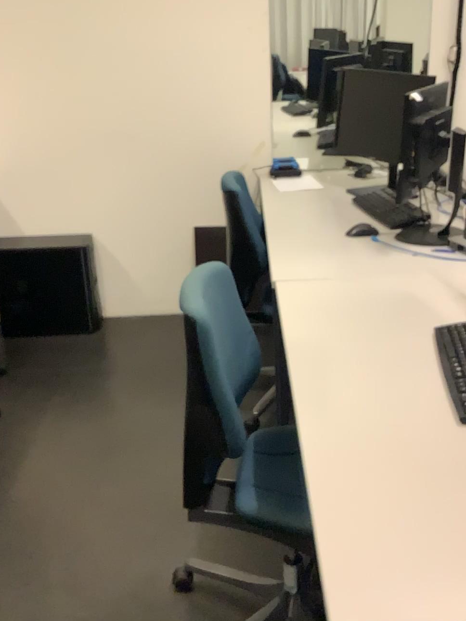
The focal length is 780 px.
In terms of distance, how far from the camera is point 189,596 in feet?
6.99

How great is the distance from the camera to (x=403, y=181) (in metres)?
3.23

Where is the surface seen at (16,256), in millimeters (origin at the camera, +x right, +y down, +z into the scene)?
(-1033, -258, 3751)

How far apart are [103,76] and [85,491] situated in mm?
2000

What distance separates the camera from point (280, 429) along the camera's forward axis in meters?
2.11

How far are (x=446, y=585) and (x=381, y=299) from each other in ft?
3.71

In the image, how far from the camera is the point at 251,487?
179cm

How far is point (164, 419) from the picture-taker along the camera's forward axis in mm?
3058

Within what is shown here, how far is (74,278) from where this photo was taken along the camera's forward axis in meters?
3.78

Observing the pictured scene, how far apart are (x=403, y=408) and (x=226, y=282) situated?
1.70 feet

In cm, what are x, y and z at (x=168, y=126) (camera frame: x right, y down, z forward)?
(-31, -89, 375)

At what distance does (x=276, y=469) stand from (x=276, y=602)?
40 centimetres

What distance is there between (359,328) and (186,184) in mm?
2088

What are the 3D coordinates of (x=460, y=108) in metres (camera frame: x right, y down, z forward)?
(1.12, -0.99, 3.76)

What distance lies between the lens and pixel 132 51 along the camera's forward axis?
3.62 meters

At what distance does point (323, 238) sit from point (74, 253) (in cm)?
149

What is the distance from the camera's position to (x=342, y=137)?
3.44 m

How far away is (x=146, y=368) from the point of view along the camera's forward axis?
3496mm
